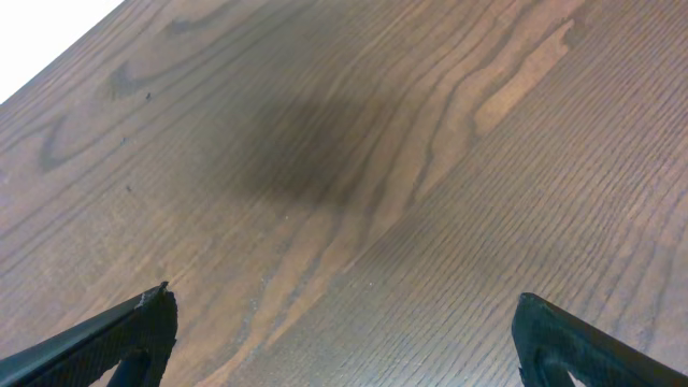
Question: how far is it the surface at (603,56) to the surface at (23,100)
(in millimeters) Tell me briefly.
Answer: 514 millimetres or so.

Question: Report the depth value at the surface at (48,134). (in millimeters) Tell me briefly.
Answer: Depth: 319 millimetres.

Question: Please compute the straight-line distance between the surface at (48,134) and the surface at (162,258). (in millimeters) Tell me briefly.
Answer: About 173 millimetres, straight-line.

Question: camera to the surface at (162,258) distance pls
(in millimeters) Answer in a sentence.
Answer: I'd say 274 millimetres.

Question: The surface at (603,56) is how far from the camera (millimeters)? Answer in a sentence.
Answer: Its depth is about 266 millimetres.

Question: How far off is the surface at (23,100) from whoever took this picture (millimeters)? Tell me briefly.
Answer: About 333 millimetres from the camera.

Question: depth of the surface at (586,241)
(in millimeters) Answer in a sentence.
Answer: Its depth is about 235 millimetres.

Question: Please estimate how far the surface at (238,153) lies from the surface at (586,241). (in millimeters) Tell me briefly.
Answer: ~265 millimetres

